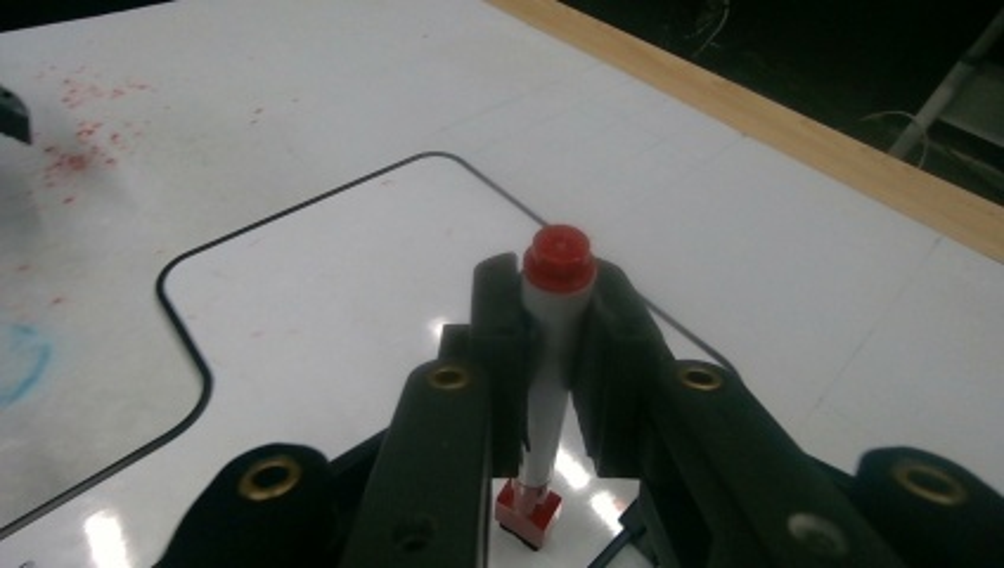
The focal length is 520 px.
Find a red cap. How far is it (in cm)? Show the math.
Position in the image: (560, 266)
Edge pixels: (524, 259), (593, 259)
Apparent size = 593 − 524 = 69 px
Actual size ≈ 1.1 cm
Distance from the camera = focal length × actual size / apparent size = 520 × 1.1 / 69 = 8.3 cm
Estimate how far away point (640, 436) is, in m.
0.079
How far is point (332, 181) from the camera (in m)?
0.274
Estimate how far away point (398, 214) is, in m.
0.255
